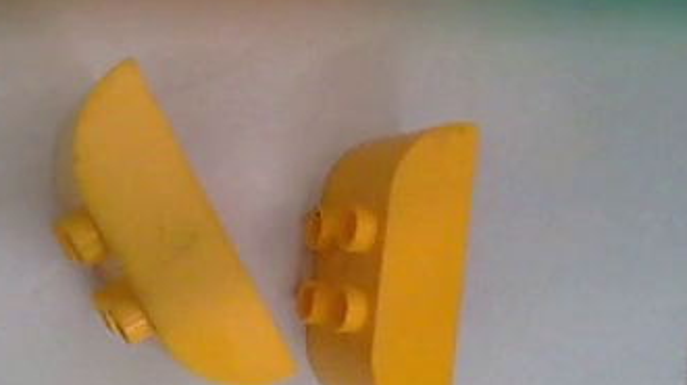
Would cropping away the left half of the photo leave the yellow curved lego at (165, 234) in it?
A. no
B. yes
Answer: A. no
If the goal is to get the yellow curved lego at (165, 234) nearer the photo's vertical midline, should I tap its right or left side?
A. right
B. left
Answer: B. left
